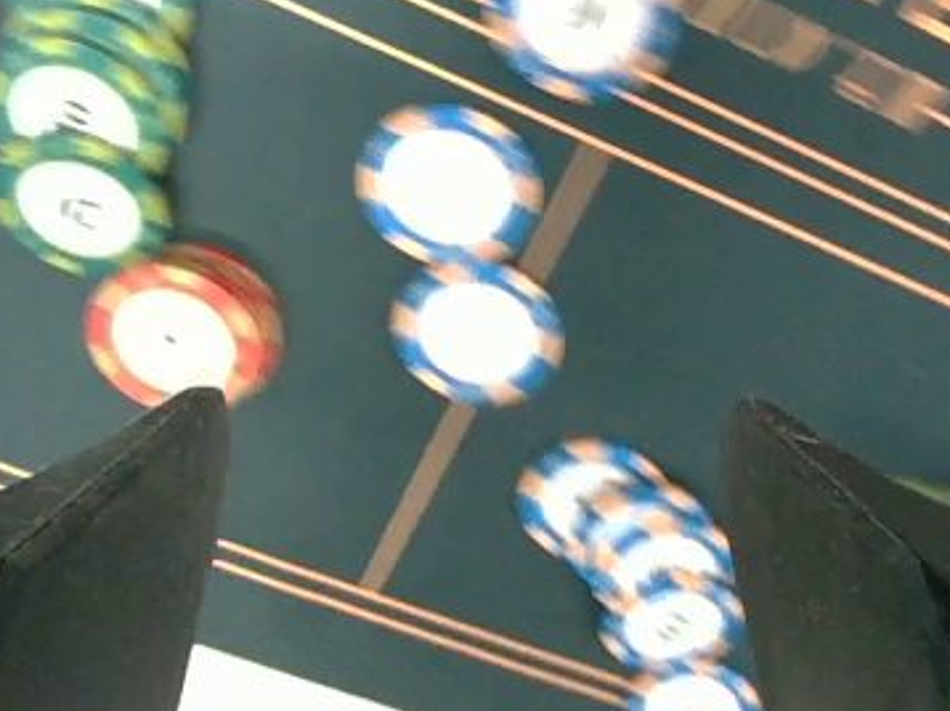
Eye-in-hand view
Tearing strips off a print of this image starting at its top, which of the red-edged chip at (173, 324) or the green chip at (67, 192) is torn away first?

the green chip

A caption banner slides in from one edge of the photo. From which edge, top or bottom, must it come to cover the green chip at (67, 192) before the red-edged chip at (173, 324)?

top

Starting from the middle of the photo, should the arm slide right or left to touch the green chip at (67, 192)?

left

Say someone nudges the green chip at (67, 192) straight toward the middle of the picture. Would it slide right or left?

right

